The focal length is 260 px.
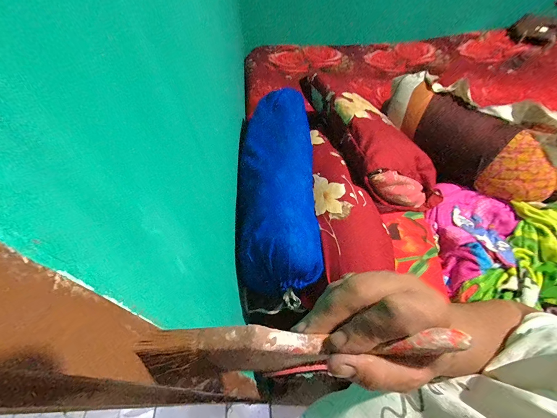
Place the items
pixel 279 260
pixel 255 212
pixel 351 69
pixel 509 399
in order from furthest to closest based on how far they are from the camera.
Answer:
pixel 351 69 > pixel 255 212 > pixel 279 260 > pixel 509 399

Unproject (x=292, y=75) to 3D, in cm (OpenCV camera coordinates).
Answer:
(8.2, -78.7, 151.8)

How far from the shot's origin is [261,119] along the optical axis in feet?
3.013

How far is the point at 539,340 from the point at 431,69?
7.063 feet

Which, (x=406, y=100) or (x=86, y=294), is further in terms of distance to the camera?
(x=406, y=100)

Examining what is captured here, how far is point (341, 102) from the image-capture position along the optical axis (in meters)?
0.825

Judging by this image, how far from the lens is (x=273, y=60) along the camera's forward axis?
155.5 centimetres

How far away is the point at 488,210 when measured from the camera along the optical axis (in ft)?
2.710

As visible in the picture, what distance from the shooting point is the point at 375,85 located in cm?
143.4

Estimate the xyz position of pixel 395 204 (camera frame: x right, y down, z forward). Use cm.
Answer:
(34.5, -1.3, 75.3)

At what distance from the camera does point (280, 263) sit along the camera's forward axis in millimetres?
513

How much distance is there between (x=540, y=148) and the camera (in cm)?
76.9

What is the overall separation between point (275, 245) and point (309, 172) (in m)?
0.266

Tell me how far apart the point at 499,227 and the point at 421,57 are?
4.647 feet

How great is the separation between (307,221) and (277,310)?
26.3cm

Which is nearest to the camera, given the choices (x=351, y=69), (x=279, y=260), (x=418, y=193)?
(x=279, y=260)

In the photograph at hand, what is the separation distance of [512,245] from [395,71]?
1.308 meters

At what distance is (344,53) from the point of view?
1.665 m

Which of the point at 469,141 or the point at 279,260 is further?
the point at 469,141

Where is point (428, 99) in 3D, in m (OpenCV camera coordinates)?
(0.650, -0.474, 1.115)

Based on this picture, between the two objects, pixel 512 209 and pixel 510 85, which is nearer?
pixel 512 209

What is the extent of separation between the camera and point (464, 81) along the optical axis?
3.122 feet

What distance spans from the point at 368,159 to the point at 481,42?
1713 millimetres
